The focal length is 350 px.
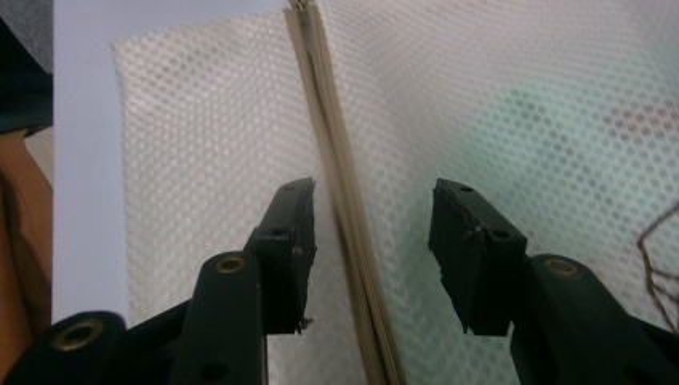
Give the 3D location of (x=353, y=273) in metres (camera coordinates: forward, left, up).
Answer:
(0.125, -0.005, -0.029)

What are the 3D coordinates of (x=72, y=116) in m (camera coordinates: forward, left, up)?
(0.146, 0.113, 0.032)

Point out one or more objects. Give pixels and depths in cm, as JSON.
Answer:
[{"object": "zipper", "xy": [340, 185], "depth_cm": 13.4}]

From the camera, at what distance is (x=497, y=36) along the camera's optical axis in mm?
155

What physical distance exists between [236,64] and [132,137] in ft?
0.169

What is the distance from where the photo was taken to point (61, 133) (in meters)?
0.144

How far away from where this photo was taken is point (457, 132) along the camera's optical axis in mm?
142

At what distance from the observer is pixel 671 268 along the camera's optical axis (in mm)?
118

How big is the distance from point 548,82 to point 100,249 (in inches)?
7.48

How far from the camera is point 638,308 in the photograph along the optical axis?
10.1 centimetres

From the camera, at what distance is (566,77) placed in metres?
0.143

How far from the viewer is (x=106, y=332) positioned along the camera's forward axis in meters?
0.056

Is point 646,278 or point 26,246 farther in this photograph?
point 26,246

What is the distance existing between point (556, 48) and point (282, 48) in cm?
11.8

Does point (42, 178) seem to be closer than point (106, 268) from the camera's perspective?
No

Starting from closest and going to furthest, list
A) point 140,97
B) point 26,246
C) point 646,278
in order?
point 646,278, point 140,97, point 26,246

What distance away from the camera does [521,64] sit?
14.8 cm

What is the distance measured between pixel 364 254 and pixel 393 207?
21 millimetres
